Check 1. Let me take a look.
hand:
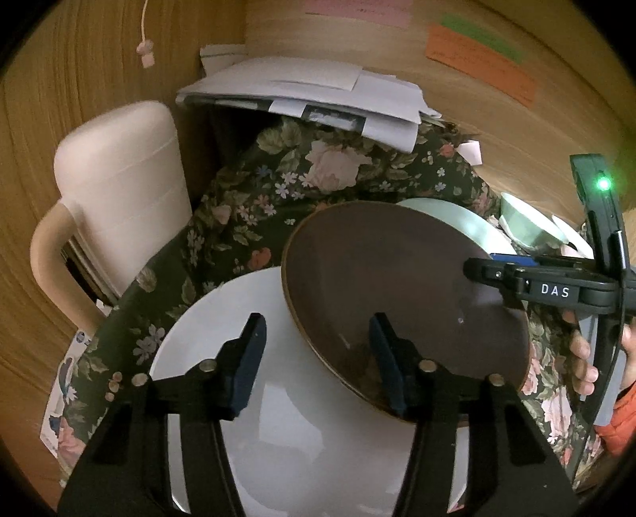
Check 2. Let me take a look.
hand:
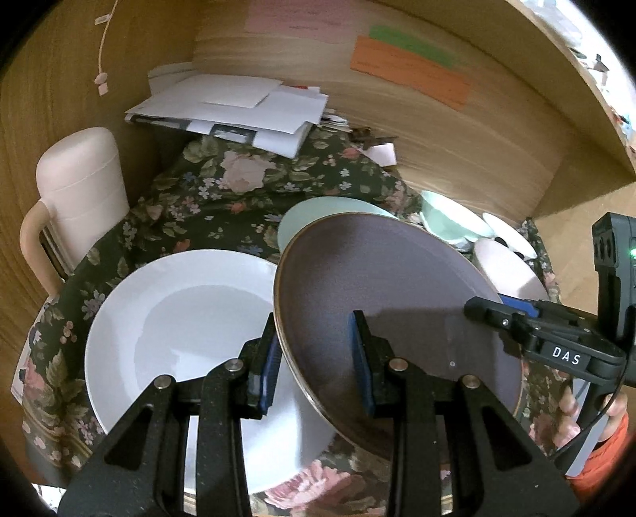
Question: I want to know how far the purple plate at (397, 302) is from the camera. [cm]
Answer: ~16.3 centimeters

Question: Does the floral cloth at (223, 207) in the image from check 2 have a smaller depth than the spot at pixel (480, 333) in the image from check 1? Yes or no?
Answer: no

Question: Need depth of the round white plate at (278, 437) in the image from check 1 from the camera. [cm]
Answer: ~10.5 centimeters

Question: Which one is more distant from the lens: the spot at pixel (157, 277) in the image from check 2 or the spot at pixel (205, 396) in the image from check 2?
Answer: the spot at pixel (157, 277) in the image from check 2

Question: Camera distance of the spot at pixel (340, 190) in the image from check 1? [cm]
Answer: ~23.8 centimeters

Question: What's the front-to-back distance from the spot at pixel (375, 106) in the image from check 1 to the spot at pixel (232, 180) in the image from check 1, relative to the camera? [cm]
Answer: ~7.6 centimeters

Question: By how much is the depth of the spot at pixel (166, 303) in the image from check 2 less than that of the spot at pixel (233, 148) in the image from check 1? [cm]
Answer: 7.0 centimeters

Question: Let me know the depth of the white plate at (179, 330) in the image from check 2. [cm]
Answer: ~16.1 centimeters

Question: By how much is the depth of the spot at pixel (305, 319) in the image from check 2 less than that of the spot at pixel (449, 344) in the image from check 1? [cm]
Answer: 2.0 centimeters

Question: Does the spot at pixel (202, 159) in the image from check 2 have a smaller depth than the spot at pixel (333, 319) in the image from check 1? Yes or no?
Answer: no

